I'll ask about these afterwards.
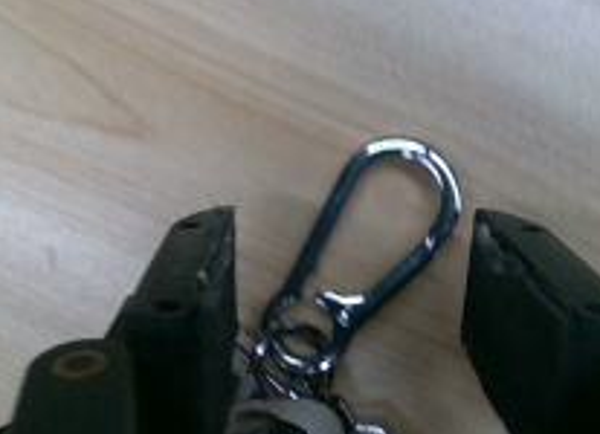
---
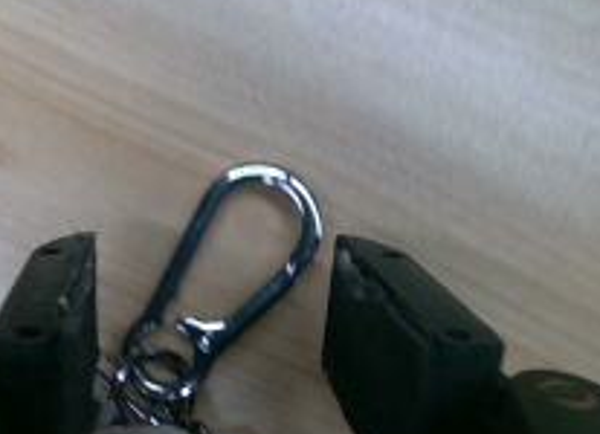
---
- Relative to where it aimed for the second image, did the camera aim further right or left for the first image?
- Left.
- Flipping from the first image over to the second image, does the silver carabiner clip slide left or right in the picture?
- Left.
